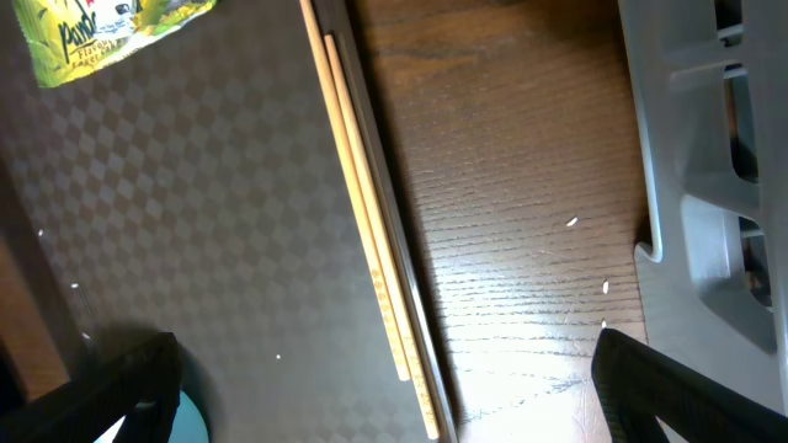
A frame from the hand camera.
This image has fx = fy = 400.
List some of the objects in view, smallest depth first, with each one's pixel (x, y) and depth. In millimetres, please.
1. gray plastic basket: [709, 78]; 117 mm
2. green snack packet: [68, 39]; 241 mm
3. black tray: [191, 186]; 252 mm

